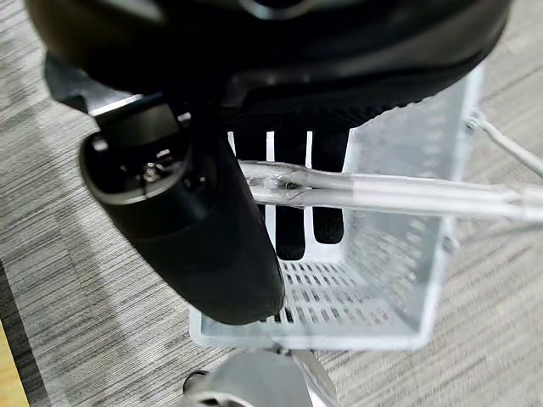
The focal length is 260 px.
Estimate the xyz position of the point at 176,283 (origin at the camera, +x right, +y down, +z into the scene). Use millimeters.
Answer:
(-24, 19, 66)

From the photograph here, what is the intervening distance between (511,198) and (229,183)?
149 mm

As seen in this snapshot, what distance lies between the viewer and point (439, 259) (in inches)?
9.57

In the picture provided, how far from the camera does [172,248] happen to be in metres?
0.055

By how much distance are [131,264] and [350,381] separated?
0.581m

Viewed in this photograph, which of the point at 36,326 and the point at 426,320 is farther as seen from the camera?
the point at 36,326

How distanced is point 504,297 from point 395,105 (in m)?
0.773

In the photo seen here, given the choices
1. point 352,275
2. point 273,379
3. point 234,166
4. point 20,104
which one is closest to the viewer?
point 234,166

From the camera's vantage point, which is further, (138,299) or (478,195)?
(138,299)

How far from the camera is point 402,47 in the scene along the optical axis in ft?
0.150

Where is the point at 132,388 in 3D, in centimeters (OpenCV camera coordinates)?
(-31.2, 40.1, 57.8)

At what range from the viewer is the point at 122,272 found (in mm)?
628

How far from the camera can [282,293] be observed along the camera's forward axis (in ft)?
0.334

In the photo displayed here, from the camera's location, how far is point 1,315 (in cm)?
61.4

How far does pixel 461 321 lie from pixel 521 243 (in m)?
0.241

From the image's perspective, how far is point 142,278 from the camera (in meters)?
0.624

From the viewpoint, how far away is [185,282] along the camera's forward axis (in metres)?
0.065
